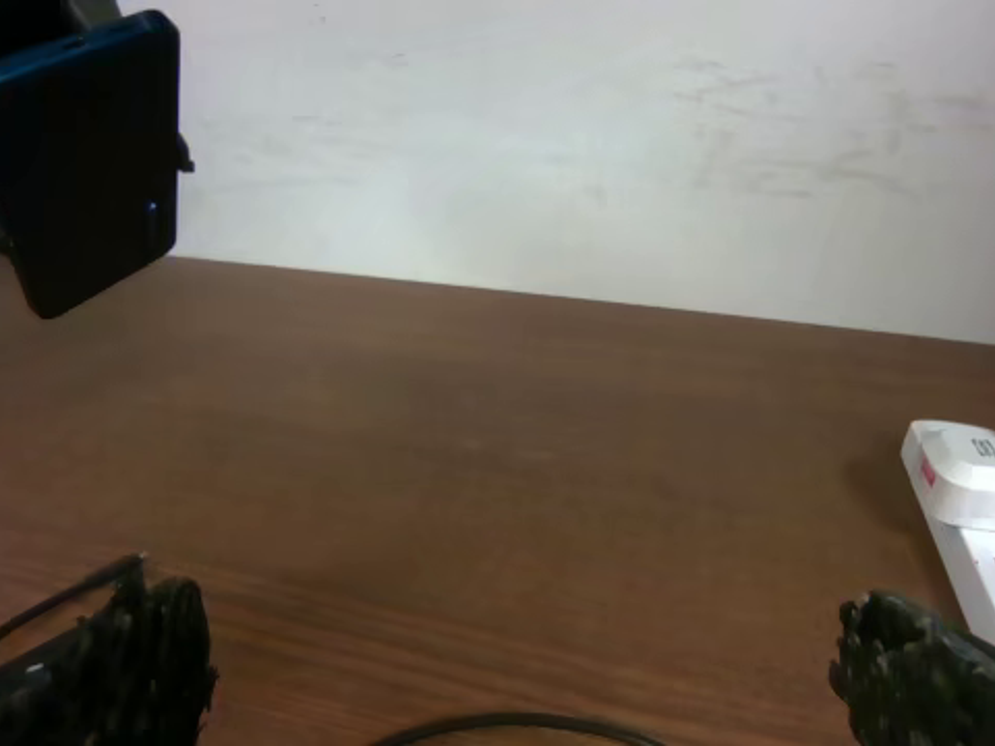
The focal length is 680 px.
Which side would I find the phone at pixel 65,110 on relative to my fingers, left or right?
Should be left.

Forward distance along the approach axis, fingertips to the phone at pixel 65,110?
16.8 cm more.

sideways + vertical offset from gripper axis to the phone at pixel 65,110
Move 16.0 cm to the left and 5.8 cm up.

